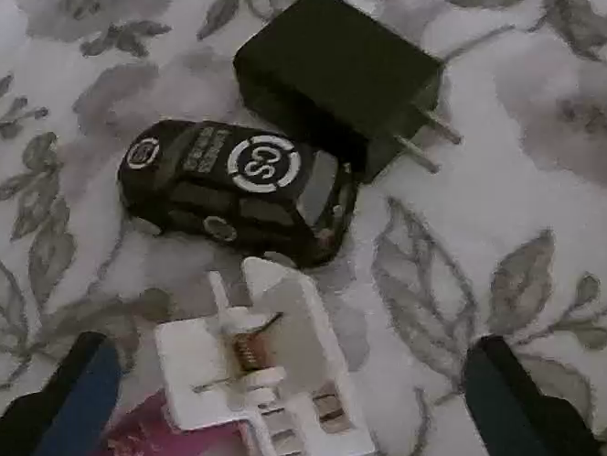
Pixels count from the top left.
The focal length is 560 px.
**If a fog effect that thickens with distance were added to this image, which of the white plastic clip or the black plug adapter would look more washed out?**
the black plug adapter

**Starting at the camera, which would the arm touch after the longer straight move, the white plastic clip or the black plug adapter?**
the black plug adapter

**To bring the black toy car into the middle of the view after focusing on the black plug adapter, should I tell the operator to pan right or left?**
left

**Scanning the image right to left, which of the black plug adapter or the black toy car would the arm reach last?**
the black toy car

